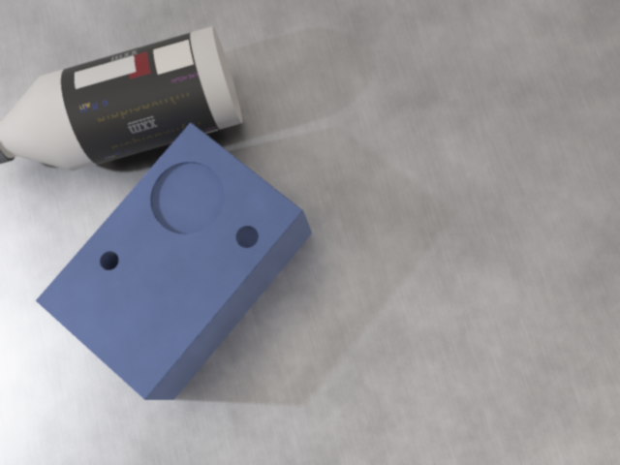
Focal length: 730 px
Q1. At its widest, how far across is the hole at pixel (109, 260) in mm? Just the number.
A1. 12

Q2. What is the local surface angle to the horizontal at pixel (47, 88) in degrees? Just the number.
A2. 18

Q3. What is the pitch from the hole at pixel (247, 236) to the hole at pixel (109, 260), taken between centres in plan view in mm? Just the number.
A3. 84

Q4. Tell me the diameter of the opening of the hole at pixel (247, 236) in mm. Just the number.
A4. 14

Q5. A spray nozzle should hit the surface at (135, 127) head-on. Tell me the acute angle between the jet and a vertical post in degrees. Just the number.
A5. 55

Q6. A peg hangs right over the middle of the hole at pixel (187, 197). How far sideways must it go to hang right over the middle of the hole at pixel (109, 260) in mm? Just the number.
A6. 60

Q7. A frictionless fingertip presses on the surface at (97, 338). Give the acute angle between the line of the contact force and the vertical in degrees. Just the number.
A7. 0

